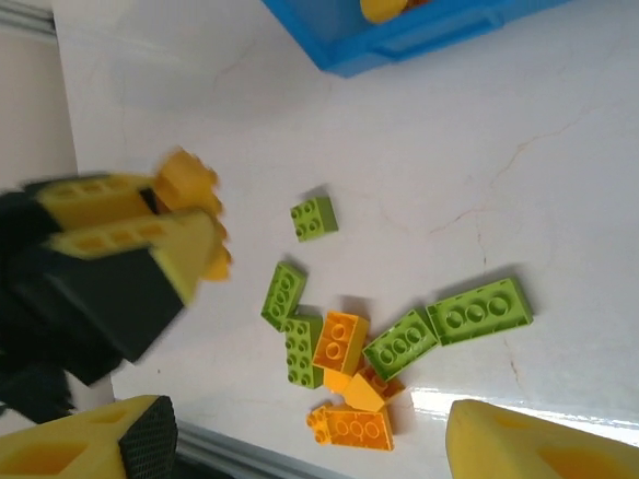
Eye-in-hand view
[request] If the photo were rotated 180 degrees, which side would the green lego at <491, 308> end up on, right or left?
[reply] left
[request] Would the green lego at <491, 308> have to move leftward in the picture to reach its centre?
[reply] yes
